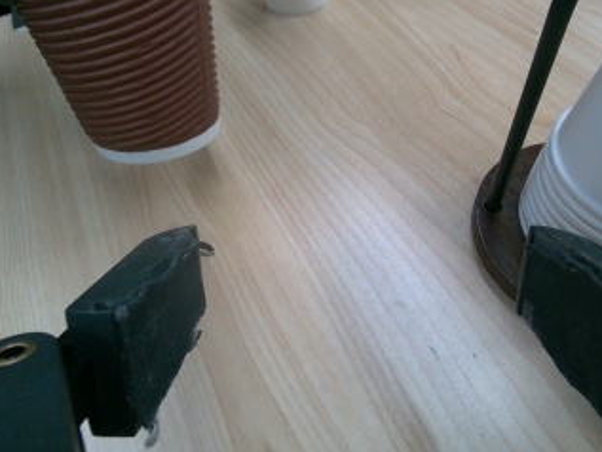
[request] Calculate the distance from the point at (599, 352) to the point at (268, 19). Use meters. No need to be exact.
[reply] 0.34 meters
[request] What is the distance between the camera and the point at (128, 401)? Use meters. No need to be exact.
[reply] 0.06 meters
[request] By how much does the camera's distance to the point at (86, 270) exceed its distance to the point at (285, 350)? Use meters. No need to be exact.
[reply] 0.04 meters
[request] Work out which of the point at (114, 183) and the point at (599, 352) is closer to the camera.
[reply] the point at (599, 352)
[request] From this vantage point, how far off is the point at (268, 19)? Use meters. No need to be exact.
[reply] 0.34 meters
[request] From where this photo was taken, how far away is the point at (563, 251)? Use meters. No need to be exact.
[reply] 0.08 meters
